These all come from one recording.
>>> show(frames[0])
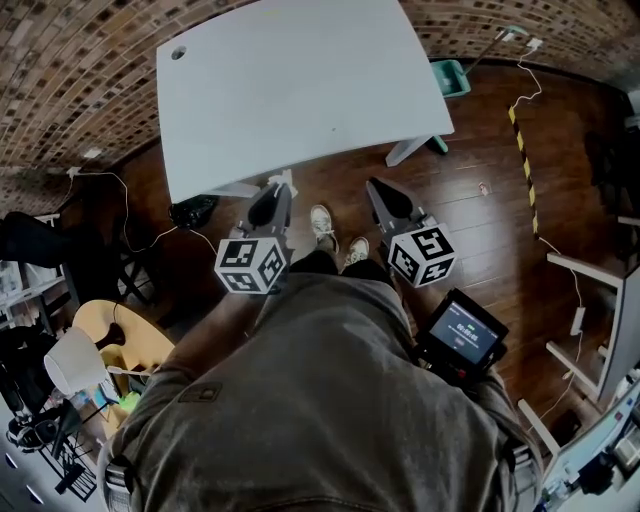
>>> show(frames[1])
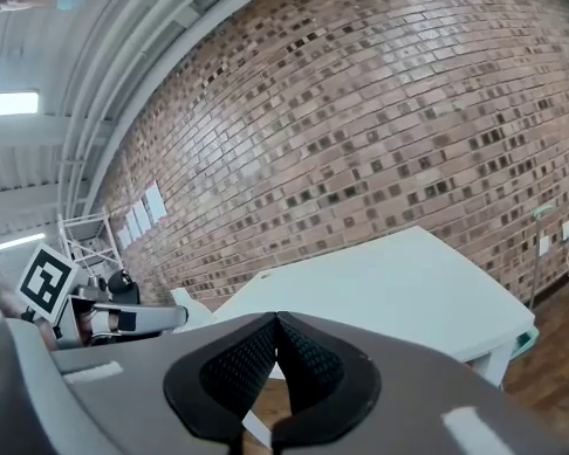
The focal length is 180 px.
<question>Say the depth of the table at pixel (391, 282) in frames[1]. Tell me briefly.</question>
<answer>38.9 cm or so.</answer>
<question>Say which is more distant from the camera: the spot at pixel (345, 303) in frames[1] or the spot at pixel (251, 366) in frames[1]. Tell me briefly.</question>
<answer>The spot at pixel (345, 303) in frames[1].</answer>
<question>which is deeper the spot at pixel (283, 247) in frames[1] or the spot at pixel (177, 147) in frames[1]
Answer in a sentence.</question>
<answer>The spot at pixel (177, 147) in frames[1] is further.</answer>
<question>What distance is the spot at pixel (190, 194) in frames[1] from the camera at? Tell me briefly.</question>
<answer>Roughly 105.2 cm.</answer>
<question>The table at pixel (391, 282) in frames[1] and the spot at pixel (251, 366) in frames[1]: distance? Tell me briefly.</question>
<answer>About 42.4 cm, straight-line.</answer>
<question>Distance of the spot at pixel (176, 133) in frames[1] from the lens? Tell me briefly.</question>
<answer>Around 101.0 cm.</answer>
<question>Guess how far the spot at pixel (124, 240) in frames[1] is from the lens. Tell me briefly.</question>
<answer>About 159.4 cm.</answer>
